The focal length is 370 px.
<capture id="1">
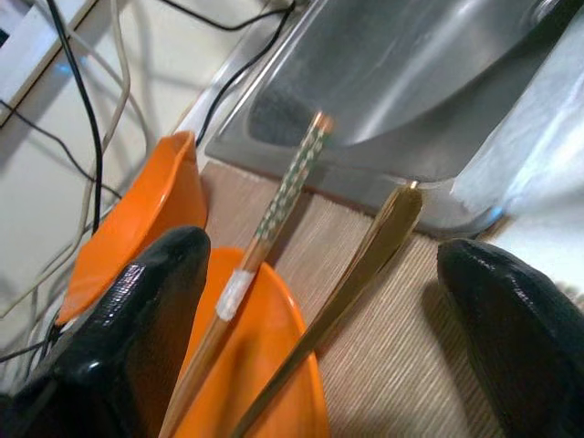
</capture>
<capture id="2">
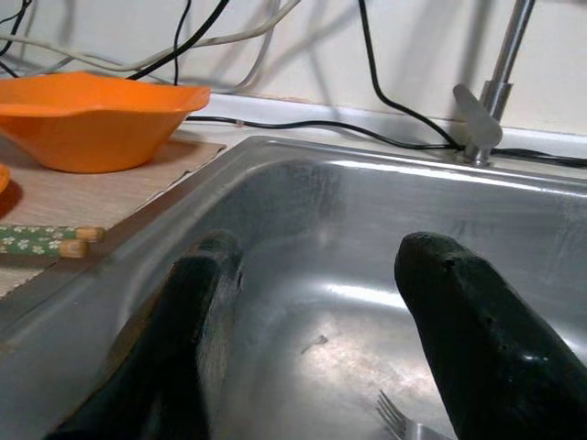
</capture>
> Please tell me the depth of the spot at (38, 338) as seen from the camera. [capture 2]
Around 128 mm
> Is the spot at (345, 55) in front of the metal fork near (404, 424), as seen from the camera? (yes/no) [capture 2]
No
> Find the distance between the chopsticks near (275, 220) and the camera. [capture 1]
Around 194 mm
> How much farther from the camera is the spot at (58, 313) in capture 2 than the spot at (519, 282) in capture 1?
69 mm
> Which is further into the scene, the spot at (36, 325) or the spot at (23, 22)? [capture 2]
The spot at (23, 22)
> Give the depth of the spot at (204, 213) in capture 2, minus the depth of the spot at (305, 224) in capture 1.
64 mm
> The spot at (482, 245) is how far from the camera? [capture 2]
Around 411 mm
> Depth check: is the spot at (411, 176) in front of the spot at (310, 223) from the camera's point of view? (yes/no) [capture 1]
Yes
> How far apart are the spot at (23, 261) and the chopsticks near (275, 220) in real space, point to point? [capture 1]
Around 462 mm
